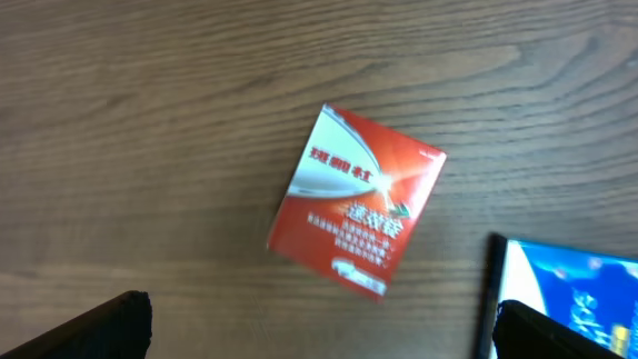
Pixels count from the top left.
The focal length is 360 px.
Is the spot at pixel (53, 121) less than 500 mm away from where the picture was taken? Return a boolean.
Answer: True
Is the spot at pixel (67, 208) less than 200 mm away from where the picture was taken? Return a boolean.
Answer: False
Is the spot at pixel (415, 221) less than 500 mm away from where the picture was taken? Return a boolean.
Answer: True
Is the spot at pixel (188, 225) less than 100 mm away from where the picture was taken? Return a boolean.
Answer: False
